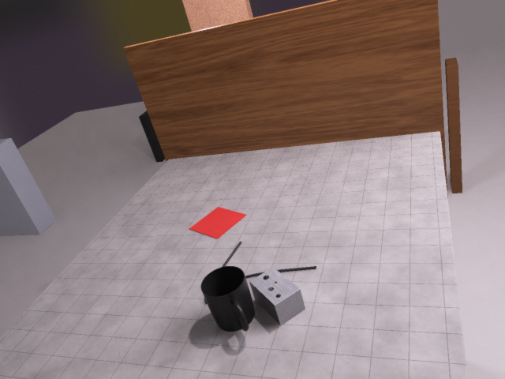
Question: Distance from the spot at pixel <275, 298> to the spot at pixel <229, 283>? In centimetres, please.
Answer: around 9.9 cm

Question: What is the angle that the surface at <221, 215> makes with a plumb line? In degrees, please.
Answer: around 90°

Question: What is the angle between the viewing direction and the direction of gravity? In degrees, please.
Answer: around 62°

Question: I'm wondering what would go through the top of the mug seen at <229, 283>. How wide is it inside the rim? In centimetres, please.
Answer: around 7.1 cm

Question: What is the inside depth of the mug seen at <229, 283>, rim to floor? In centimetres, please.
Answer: around 7.6 cm

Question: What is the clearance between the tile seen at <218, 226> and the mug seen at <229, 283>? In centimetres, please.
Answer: around 21.5 cm

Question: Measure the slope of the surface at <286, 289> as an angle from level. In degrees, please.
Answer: around 0°

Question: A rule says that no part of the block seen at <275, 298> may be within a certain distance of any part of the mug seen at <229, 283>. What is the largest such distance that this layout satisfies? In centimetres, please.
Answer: around 0.8 cm

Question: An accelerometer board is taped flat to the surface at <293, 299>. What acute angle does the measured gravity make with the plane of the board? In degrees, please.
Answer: around 1°

